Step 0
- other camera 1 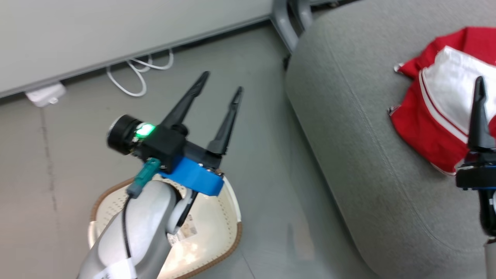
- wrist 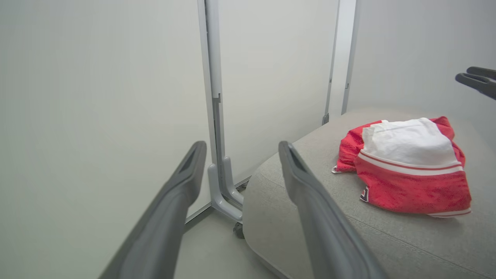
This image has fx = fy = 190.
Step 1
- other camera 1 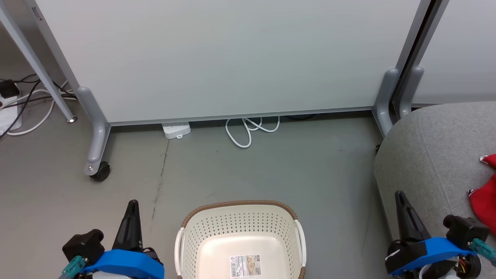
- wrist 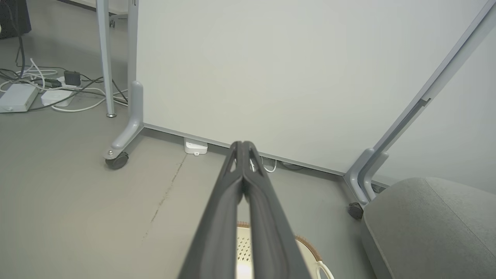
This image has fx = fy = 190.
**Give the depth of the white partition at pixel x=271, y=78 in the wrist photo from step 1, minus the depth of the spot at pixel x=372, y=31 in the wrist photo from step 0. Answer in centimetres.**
-56

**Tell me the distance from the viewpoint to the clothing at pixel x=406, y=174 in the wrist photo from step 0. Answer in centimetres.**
31

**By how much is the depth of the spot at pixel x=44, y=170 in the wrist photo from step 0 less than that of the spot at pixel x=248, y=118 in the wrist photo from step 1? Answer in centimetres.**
36

